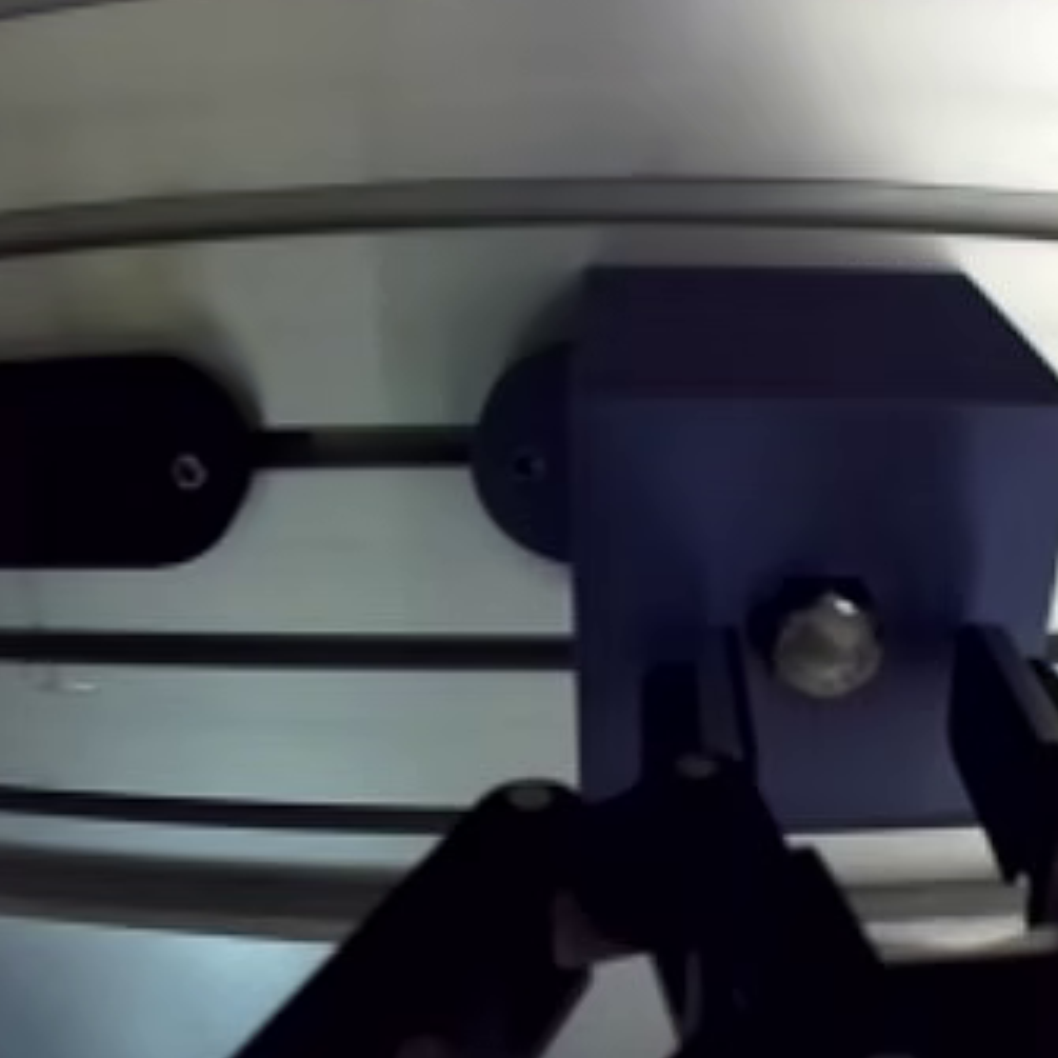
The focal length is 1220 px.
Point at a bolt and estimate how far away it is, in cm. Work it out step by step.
Location: (825, 645)
Opposite edges: (782, 677), (873, 620)
Size in the image = √((873 - 782)² + (677 - 620)²) = 107 px
Physical size ≈ 1.6 cm
Depth = focal length · physical size / size in the image = 1220 · 1.6 / 107 = 18.2 cm
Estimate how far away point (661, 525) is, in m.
0.172
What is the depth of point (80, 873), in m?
0.301
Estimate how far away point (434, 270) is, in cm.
22.6
